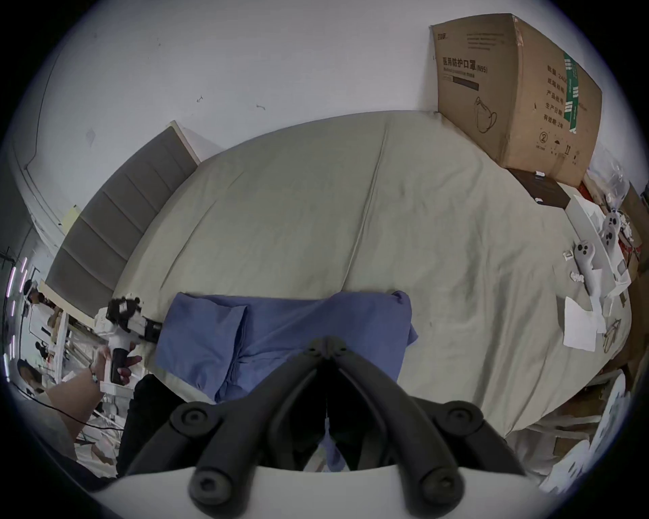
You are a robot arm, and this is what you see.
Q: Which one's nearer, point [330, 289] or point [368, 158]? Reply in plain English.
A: Looks like point [330, 289].
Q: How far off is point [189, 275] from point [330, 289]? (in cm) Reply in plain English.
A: The distance is about 34.7 cm.
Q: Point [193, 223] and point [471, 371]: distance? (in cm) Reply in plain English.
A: Just about 74.4 cm.
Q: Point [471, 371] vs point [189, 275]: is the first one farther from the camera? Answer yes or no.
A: No.
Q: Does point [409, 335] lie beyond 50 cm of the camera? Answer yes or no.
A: No.
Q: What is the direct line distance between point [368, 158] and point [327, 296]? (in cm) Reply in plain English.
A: Looks like 40.0 cm.
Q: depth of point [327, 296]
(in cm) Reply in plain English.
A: That's 27.8 cm.
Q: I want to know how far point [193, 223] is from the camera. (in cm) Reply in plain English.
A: Looks like 51.6 cm.
